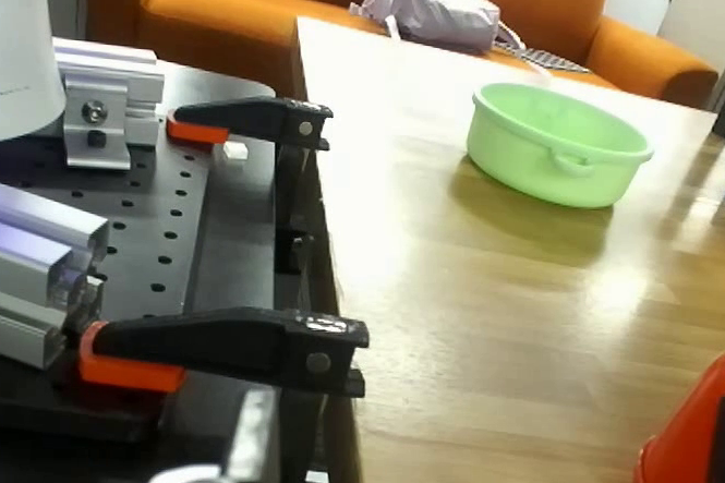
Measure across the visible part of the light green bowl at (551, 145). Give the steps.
Real size ≈ 13.3 cm
Edge pixels: (474, 115), (631, 178)
Apparent size = √((631 − 474)² + (178 − 115)²) = 169 px
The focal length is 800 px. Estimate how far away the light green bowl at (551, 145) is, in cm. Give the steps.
Distance = focal length × real size / apparent size = 800 × 13.3 / 169 = 63.0 cm
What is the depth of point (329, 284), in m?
0.45
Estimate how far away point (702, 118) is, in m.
1.04
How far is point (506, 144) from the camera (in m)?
0.63
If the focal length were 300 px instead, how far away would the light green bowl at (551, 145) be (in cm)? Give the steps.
Distance = focal length × real size / apparent size = 300 × 13.3 / 169 = 23.6 cm
